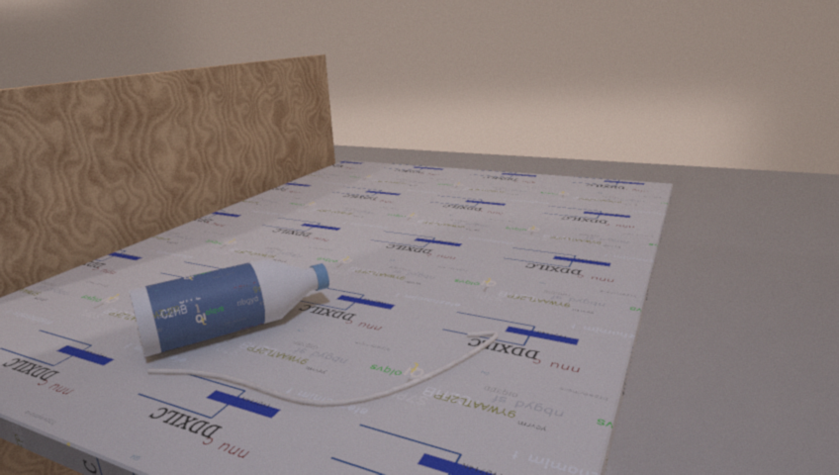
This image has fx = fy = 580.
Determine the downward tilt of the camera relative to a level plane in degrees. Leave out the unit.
20
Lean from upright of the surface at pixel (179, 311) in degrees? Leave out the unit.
27
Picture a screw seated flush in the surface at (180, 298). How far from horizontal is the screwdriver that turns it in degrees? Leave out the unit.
48
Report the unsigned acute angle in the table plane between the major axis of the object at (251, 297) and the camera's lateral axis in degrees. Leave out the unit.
30
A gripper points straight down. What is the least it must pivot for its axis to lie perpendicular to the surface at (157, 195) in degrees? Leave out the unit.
90
